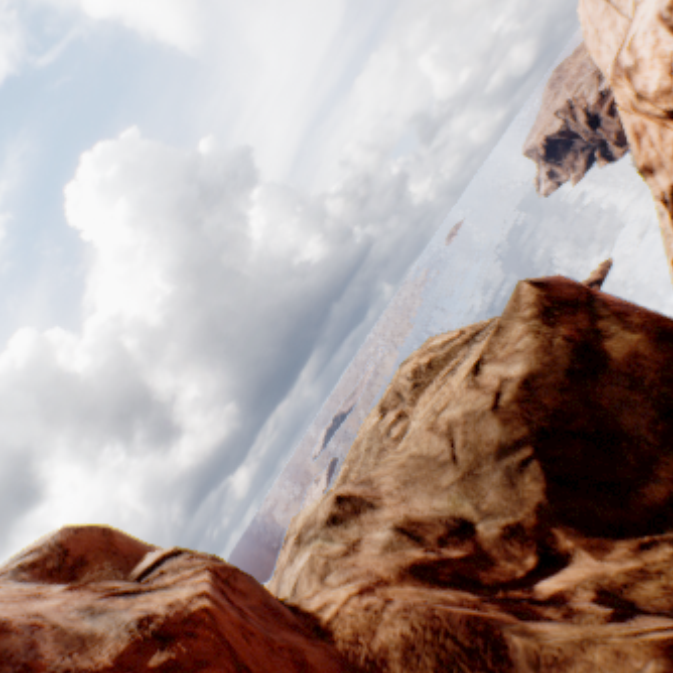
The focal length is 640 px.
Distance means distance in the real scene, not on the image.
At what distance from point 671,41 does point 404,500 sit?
27.8 metres

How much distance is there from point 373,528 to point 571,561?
11.1 feet

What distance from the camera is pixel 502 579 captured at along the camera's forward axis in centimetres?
822

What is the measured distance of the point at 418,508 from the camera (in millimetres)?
10593

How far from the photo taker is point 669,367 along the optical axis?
8.95 m

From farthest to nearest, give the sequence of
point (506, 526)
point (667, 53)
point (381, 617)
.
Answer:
point (667, 53), point (506, 526), point (381, 617)

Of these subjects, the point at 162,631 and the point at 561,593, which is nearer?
the point at 162,631

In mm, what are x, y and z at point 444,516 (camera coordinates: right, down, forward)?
(1425, 2452, 9931)

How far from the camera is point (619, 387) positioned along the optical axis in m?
9.20

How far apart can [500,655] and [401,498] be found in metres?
5.13

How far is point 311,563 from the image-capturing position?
976 centimetres

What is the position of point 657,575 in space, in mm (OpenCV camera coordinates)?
(3083, 2258, 7286)

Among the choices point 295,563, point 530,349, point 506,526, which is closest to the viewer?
point 506,526

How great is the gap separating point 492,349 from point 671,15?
2503cm

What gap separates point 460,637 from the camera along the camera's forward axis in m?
6.16

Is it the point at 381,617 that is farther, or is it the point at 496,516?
the point at 496,516

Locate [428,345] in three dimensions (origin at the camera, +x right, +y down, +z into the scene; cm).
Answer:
(203, 7, 1585)

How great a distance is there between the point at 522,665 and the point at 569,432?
13.4 feet

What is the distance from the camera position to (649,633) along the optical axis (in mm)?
5817

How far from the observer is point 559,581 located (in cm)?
773

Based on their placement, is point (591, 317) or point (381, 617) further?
point (591, 317)

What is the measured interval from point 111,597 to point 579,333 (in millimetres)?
7180

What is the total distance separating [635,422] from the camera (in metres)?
8.86
